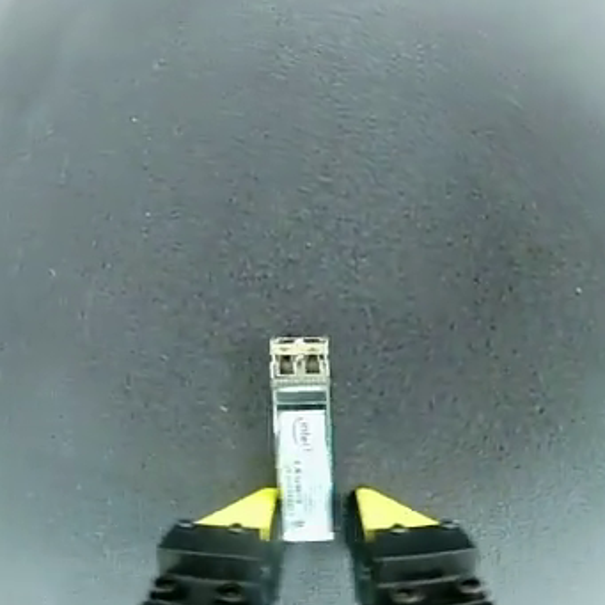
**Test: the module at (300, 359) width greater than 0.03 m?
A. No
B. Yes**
A

